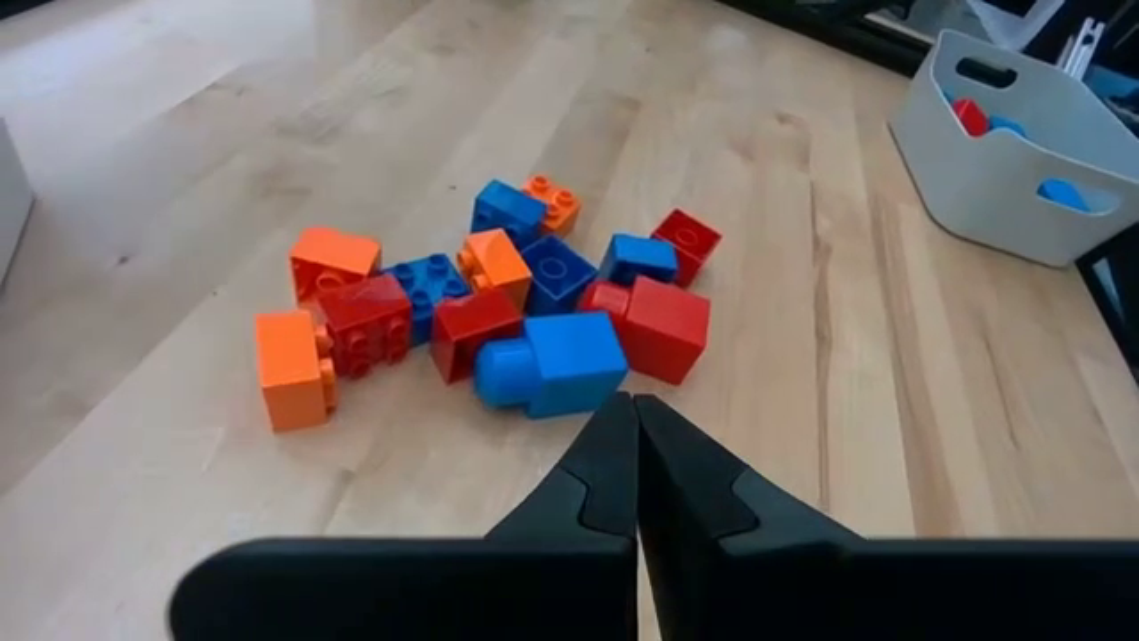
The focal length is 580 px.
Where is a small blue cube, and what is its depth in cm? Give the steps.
Pixel: (638, 257)
Endpoints: (605, 256), (677, 268)
Apparent size = sqrt((677 - 605)**2 + (268 - 256)**2) = 73 px
True size ~ 3.6 cm
Distance from the camera = focal length * true size / apparent size = 580 * 3.6 / 73 = 28.6 cm
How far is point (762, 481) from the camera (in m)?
0.07
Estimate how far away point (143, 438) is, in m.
0.20
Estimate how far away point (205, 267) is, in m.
0.25
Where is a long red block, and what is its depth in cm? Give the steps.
Pixel: (659, 312)
Endpoints: (583, 300), (704, 347)
Apparent size = sqrt((704 - 583)**2 + (347 - 300)**2) = 130 px
True size ~ 5.8 cm
Distance from the camera = focal length * true size / apparent size = 580 * 5.8 / 130 = 25.9 cm
